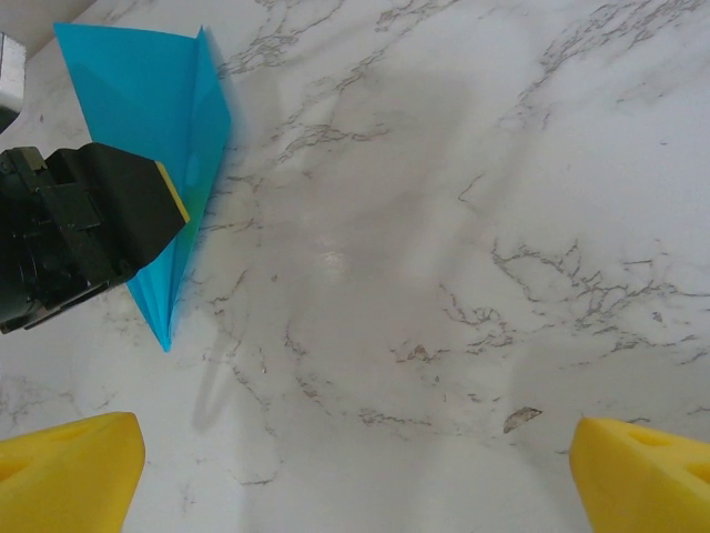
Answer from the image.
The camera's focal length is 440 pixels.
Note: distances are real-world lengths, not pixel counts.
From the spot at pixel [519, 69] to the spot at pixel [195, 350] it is 20.6 cm.
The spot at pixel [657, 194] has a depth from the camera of 14.4 cm.
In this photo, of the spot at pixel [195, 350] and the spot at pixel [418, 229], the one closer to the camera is the spot at pixel [418, 229].
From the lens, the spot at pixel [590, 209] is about 15.3 cm away.
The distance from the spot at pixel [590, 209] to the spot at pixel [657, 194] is 2.0 cm.
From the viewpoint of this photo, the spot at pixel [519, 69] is 17.8 cm away.
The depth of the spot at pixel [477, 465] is 15.4 cm.
